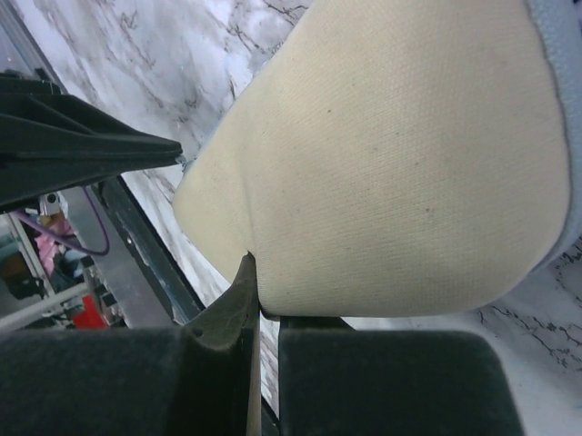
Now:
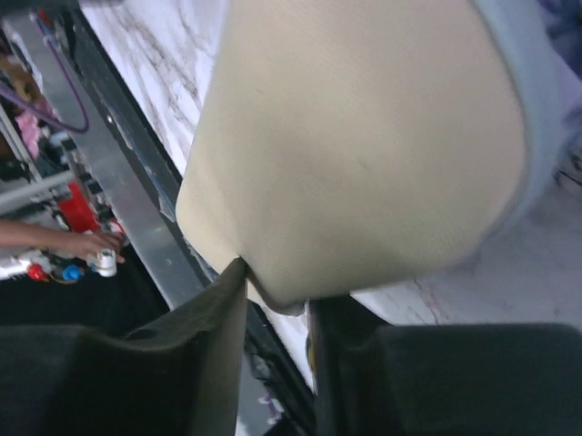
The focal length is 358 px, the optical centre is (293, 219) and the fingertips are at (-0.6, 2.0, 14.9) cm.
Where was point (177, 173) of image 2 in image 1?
[189, 285]
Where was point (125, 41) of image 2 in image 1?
[146, 184]
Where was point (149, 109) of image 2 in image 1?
[165, 234]
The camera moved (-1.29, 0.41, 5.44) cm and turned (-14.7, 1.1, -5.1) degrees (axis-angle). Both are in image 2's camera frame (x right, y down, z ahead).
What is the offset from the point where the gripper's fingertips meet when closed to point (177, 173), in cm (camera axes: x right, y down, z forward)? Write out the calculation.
Same point in image 1: (189, 285)
Lens distortion: small
Without the rotation = (189, 285) rotated by (14.7, -1.1, 5.1) degrees = (181, 183)
Disparity in y = 183 - 173 = 10 px
Pixels from centre = 183 - 219 = -36 px
Depth = (focal length * move down - pixels from centre * move ahead) / disparity = (358 * 0.41 - (-36) * 5.44) / 10 = (146.78 - (-195.84)) / 10 = 342.62 / 10 = 34.3 cm
Right of the camera = (x - centre x) * depth / focal length = (177 - 293) * 34.3 / 358 = -11.1 cm
Down from the camera = (y - centre y) * depth / focal length = (173 - 219) * 34.3 / 358 = -4.4 cm
From the fingertips = (right, down, depth) - fingertips = (-11.1, -4.4, 34.3) - (-0.6, 2.0, 14.9) = (-10.5, -6.4, 19.4) cm
If I closed now, would that point be between the fingertips? no
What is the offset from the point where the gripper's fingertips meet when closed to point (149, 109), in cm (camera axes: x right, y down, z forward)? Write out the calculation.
Same point in image 1: (165, 234)
Lens distortion: small, but there's too little parallax to triangulate reliably
Estimated depth ~ 31.1 cm
Right of the camera ~ -12.6 cm
Down from the camera ~ -9.7 cm
From the fingertips = (right, down, depth) - fingertips = (-12.6, -9.7, 31.1) - (-0.6, 2.0, 14.9) = (-12.0, -11.7, 16.2) cm
If I closed now, would that point be between the fingertips? no
